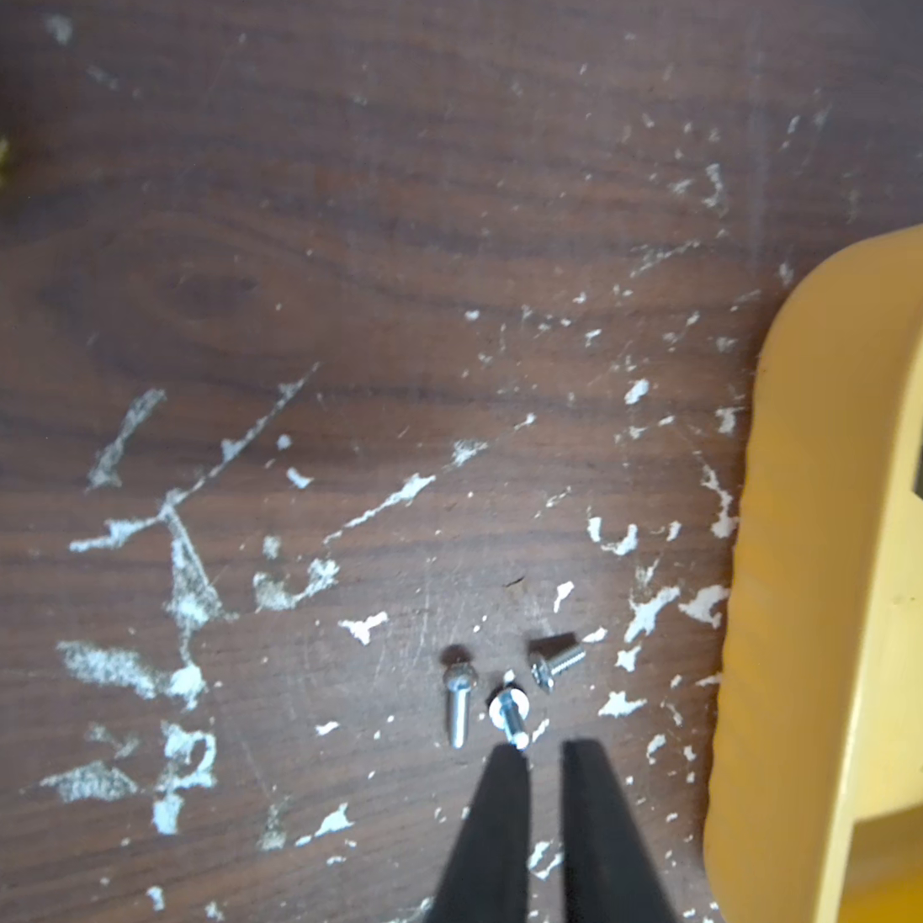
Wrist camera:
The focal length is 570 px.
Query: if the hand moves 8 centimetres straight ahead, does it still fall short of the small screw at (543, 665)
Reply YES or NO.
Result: NO.
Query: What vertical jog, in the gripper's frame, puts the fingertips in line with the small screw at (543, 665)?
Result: Down: 4.0 centimetres.
